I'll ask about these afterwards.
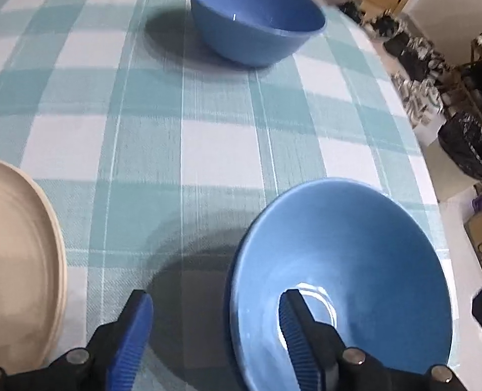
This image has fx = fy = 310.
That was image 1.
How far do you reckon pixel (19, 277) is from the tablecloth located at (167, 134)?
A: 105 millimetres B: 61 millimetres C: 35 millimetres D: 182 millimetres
D
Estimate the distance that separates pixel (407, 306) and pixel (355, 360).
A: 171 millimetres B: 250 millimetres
A
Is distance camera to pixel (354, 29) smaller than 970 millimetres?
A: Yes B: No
A
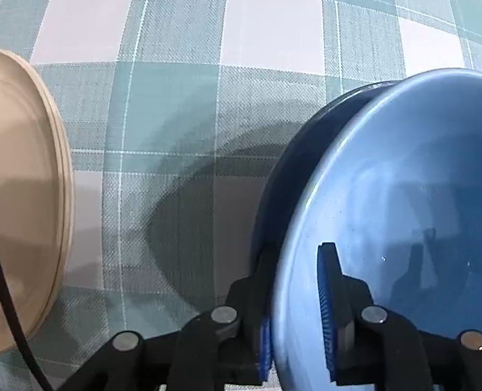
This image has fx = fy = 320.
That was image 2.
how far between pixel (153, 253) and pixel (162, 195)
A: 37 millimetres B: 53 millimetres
A
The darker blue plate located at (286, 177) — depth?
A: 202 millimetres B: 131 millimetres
B
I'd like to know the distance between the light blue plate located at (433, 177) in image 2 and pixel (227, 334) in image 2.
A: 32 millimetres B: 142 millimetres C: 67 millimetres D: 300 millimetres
B
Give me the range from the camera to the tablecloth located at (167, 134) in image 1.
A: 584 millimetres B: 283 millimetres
B
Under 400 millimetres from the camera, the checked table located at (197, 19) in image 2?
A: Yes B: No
A
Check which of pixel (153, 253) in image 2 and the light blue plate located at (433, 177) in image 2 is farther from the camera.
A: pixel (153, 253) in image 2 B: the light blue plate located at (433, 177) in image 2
A
